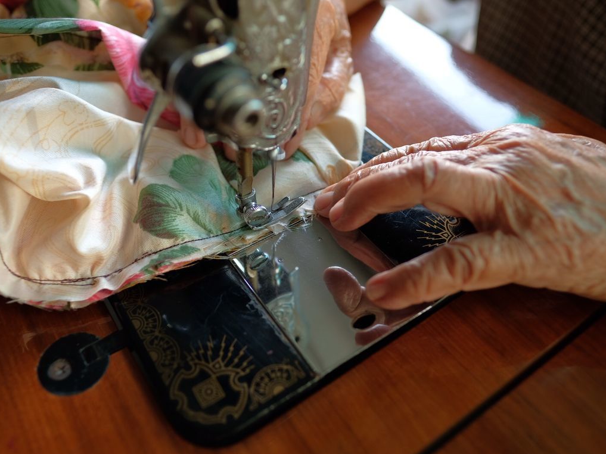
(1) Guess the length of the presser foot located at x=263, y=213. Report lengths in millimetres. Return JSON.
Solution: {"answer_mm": 31}
